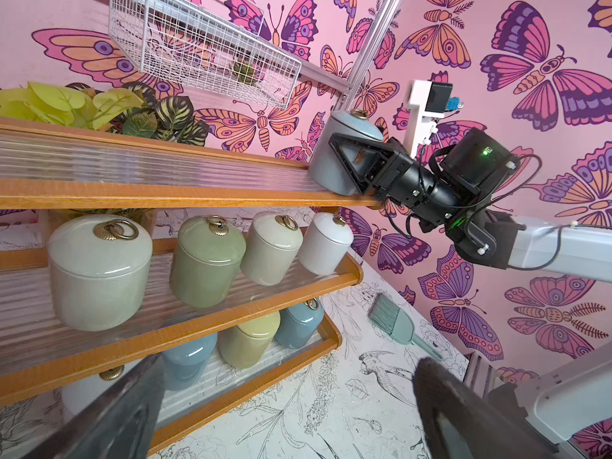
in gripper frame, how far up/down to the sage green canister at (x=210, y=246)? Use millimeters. down by 50 mm
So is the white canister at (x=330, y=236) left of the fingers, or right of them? right
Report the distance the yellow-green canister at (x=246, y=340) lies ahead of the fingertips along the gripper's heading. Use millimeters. 198 mm
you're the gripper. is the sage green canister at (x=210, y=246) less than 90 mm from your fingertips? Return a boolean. false
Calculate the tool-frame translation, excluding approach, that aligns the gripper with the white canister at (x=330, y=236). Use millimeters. right by 59 mm; down by 104 mm
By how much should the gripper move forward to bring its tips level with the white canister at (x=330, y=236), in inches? 11.1 in
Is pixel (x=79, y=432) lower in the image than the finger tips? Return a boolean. true
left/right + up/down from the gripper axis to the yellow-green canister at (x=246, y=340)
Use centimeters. left by 6.5 cm; down by 21.8 cm
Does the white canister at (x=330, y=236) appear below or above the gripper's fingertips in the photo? above
